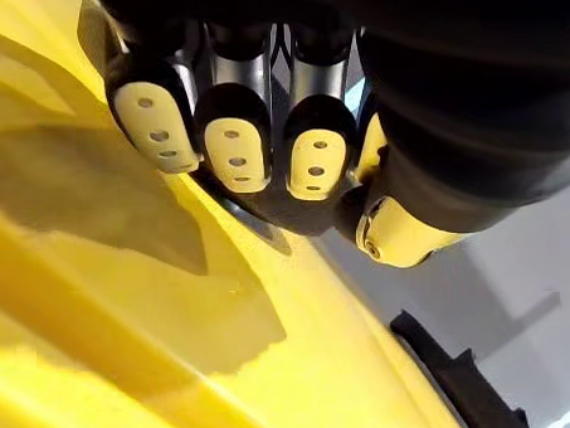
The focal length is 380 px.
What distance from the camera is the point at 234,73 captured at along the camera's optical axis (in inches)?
4.50

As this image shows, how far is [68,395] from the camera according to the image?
2.36 inches

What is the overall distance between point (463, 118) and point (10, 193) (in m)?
0.08

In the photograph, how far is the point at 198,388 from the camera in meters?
0.08

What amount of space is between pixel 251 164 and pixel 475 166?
0.07m

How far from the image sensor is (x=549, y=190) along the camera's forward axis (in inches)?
2.68

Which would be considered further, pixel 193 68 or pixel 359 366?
pixel 359 366

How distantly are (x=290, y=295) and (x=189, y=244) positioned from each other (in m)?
0.06

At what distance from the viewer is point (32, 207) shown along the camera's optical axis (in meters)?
0.08

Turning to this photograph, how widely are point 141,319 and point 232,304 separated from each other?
0.04 m

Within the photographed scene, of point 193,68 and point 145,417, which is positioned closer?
point 145,417

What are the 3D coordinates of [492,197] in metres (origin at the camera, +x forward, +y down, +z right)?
(0.068, -0.003, 0.039)

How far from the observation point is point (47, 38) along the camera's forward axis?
0.15m

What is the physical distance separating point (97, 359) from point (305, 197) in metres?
0.08

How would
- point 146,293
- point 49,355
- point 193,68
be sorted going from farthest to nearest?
1. point 193,68
2. point 146,293
3. point 49,355

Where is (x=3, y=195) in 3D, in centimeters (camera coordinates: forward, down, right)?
(7.2, -0.3, -4.9)

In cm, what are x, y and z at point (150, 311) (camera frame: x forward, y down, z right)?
(8.0, 1.9, -2.7)

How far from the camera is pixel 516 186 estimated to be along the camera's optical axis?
6.6 cm

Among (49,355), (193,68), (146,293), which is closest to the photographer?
(49,355)

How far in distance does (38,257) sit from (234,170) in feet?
0.20

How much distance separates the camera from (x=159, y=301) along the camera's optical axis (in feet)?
0.28

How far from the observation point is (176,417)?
0.241ft
